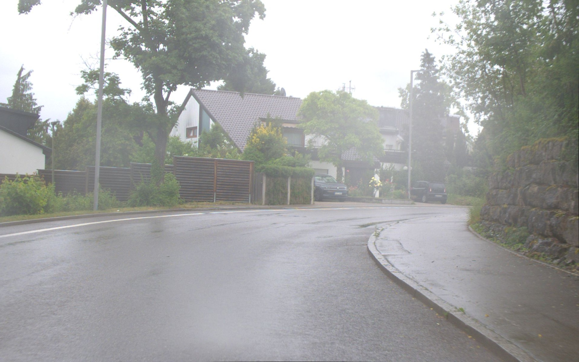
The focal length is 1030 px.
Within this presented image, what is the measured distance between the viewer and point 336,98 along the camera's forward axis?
65.2 metres

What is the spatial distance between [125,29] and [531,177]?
24280mm

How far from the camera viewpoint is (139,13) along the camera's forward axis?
3911 centimetres

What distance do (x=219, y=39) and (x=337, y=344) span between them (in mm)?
31391

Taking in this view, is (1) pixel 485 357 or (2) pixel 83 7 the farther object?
(2) pixel 83 7

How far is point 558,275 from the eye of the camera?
13.7 m

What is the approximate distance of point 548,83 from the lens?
24167mm

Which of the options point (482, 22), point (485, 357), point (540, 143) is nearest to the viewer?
point (485, 357)

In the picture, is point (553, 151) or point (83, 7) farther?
point (83, 7)

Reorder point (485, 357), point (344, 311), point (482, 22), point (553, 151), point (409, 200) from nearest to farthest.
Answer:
point (485, 357) < point (344, 311) < point (553, 151) < point (482, 22) < point (409, 200)

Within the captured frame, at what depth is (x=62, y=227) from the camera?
26000 mm

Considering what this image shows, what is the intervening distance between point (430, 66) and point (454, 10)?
1748 inches

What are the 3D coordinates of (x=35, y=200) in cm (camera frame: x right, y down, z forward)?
(-756, 68, 3095)

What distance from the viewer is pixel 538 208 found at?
19.8 metres

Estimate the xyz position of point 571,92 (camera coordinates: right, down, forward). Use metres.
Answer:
(5.68, -1.69, 20.65)

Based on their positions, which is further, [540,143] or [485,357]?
[540,143]

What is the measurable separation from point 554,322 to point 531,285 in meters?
3.02

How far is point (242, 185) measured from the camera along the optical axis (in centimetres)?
4903

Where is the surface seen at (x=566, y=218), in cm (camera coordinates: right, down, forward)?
(449, 66, 1663)

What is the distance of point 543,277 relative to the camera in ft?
44.0

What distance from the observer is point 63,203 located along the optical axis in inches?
1306

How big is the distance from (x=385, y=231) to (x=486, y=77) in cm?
1097

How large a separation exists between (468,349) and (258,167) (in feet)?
135
